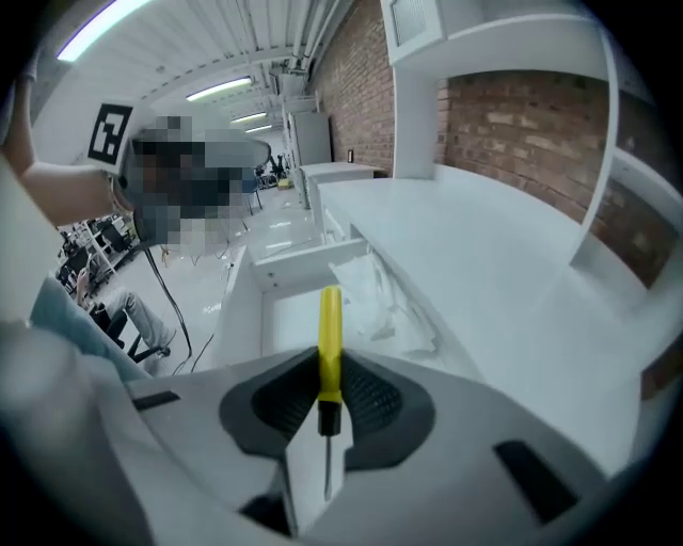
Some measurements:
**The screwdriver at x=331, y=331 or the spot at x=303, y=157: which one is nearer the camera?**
the screwdriver at x=331, y=331

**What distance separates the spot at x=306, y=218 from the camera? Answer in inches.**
96.7 inches

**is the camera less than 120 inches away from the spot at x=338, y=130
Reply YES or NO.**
YES

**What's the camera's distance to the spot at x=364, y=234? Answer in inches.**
11.2 inches

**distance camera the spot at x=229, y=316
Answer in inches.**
7.3 inches

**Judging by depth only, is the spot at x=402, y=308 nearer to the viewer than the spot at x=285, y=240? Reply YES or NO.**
YES

